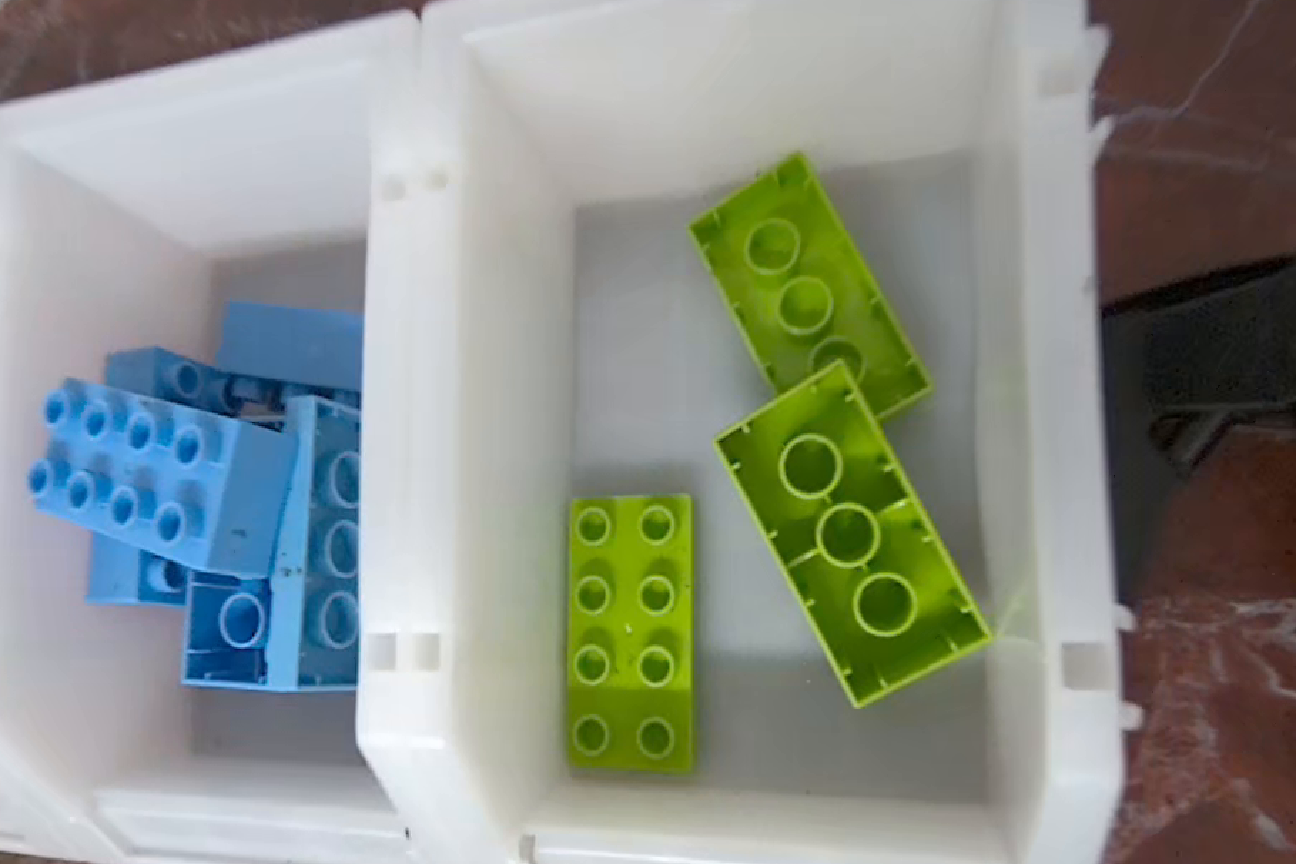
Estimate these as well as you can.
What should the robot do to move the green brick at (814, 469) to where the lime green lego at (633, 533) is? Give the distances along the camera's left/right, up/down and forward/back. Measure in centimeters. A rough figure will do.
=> Left by 4 centimetres / down by 1 centimetre / forward by 3 centimetres
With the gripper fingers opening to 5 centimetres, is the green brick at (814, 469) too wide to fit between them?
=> Nope
